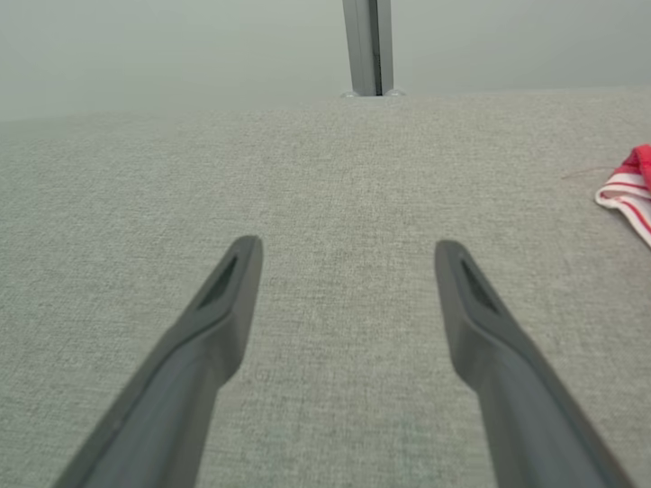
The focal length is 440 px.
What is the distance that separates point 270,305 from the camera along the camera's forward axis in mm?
196

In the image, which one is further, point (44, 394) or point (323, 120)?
point (323, 120)

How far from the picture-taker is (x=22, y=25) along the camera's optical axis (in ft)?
2.291

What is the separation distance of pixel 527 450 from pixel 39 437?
17.7 centimetres

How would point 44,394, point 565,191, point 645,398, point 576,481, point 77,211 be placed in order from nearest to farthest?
point 576,481 → point 645,398 → point 44,394 → point 565,191 → point 77,211

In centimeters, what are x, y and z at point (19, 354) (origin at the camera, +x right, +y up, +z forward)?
(-13.3, -4.8, 19.8)

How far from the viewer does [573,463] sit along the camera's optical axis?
57 mm

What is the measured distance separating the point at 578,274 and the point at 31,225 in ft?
0.998

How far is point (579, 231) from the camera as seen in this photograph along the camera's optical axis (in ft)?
0.668

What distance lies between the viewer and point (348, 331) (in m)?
0.180

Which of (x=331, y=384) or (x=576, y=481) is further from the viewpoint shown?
(x=331, y=384)

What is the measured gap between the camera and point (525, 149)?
0.266 metres

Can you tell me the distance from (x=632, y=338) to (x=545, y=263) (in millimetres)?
46

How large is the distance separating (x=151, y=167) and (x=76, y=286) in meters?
0.114

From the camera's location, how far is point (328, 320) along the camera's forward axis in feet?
0.609

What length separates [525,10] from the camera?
549 millimetres

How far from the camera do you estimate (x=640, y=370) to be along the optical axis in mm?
150

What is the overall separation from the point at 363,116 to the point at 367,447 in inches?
9.97

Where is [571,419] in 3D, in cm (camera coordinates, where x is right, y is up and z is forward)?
(3.5, -2.5, 6.2)

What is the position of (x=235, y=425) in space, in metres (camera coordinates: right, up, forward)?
(-0.032, -0.064, 0.159)

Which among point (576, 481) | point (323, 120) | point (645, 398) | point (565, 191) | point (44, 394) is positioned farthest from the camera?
point (323, 120)

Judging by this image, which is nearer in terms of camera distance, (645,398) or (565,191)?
(645,398)

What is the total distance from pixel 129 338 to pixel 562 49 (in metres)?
0.630
